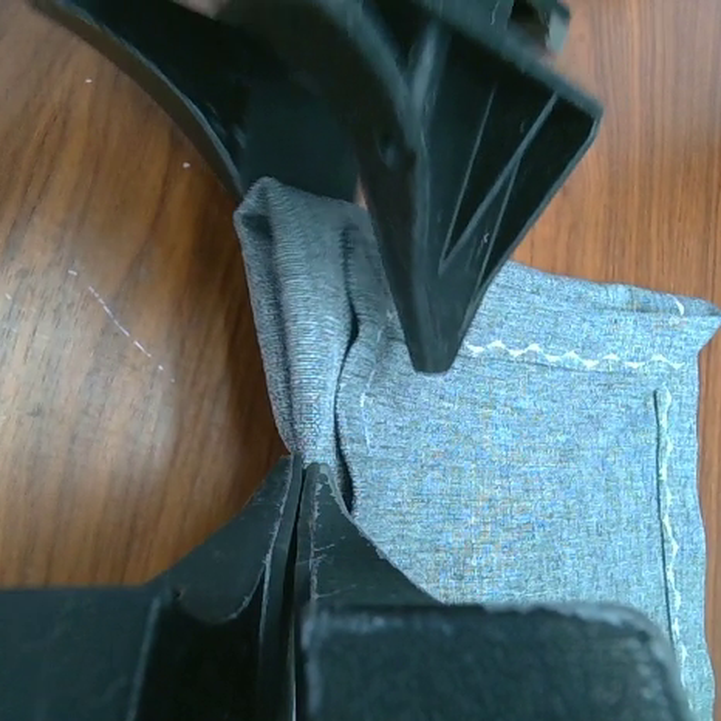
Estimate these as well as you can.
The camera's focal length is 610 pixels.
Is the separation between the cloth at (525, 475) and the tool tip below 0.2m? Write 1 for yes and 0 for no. 1
